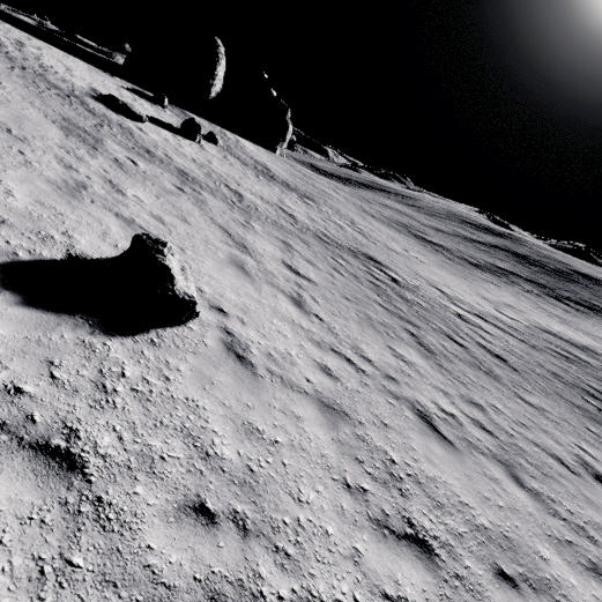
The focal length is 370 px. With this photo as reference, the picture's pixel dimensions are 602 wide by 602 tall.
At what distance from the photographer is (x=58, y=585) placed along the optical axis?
2382mm

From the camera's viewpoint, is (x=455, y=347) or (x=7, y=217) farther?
(x=455, y=347)

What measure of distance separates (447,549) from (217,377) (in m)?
3.76

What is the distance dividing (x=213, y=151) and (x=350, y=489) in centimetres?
2494

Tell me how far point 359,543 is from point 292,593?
1138 mm

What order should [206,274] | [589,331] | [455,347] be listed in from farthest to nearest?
1. [589,331]
2. [455,347]
3. [206,274]

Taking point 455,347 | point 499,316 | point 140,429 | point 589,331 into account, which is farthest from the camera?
point 589,331

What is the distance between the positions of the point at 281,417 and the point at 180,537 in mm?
2305

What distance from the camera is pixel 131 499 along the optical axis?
313cm

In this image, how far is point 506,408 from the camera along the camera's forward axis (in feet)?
33.2

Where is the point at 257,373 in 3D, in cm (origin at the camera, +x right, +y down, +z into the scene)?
(-71, 118, 584)

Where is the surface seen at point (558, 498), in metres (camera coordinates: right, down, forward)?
(5.01, 3.87, 7.20)

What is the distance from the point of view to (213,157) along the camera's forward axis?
23305 mm

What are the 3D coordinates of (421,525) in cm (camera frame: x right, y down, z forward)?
(158, 296, 477)

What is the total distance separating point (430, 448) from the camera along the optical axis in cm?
654

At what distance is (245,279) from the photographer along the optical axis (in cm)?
907

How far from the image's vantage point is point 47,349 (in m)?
4.07

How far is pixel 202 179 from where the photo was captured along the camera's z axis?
16419 mm

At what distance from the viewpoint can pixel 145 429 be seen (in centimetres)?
383

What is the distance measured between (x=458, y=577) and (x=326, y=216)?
24670 millimetres

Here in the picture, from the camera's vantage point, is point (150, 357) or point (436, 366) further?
point (436, 366)

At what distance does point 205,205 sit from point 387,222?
29.9 metres

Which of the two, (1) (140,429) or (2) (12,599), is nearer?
(2) (12,599)
